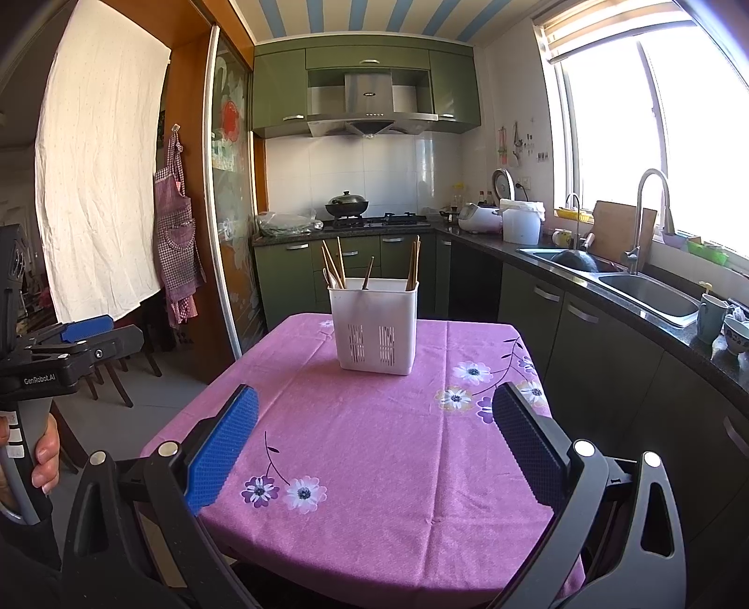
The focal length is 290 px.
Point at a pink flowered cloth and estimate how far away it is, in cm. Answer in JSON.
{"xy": [370, 489], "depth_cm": 28.3}
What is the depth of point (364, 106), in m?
1.76
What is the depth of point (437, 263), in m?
2.00
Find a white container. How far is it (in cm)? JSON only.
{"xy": [373, 320], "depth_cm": 46.2}
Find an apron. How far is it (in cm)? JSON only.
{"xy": [178, 263], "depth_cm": 119.6}
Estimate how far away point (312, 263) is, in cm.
192.3
